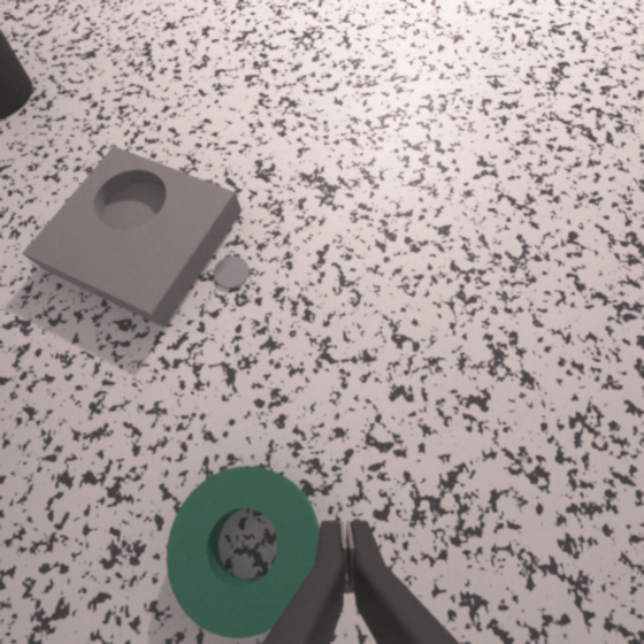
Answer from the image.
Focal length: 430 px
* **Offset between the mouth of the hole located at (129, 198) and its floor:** 1.2 cm
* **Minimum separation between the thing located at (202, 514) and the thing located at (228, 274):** 10.8 cm
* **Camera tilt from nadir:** 23 deg
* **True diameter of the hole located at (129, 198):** 4.7 cm
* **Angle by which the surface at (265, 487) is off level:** 0 deg
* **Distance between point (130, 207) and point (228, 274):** 8.5 cm
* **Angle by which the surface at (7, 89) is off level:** 83 deg
